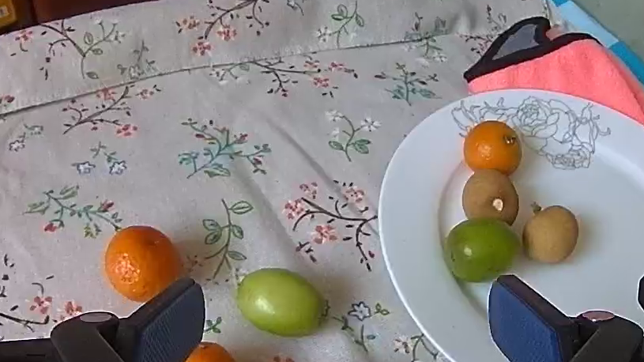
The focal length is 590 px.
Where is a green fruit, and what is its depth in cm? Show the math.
Position in the image: (275, 299)
Opposite edges: (238, 287), (322, 316)
Size in pixels = sqrt((322 - 238)**2 + (316 - 287)**2) = 89 px
True size ~ 3.6 cm
Depth = focal length * true size / size in pixels = 590 * 3.6 / 89 = 23.9 cm
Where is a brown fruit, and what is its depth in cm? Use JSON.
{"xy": [490, 197], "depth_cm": 27.2}
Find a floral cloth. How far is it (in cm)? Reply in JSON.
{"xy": [239, 118], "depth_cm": 32.9}
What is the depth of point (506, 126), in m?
0.30
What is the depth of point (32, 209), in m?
0.26
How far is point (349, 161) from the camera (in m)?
0.31
